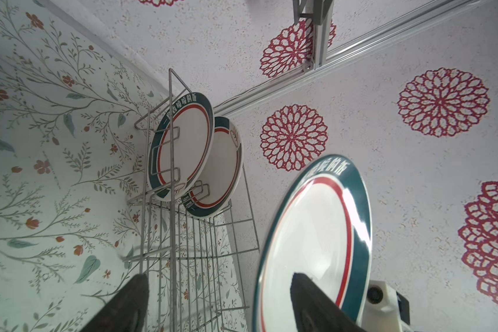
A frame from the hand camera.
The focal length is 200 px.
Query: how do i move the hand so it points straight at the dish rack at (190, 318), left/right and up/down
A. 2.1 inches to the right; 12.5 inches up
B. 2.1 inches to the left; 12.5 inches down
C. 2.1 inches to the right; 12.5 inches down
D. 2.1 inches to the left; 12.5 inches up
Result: B.
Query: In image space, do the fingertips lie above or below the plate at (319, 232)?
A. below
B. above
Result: A.
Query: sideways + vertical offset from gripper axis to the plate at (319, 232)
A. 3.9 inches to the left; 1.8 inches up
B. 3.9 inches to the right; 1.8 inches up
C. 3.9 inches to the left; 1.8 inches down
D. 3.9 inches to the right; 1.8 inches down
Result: D.
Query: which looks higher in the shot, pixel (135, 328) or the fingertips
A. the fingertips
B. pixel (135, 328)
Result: A.
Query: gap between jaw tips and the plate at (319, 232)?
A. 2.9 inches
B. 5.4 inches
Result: B.
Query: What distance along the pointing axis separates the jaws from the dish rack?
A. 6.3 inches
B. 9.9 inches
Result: A.
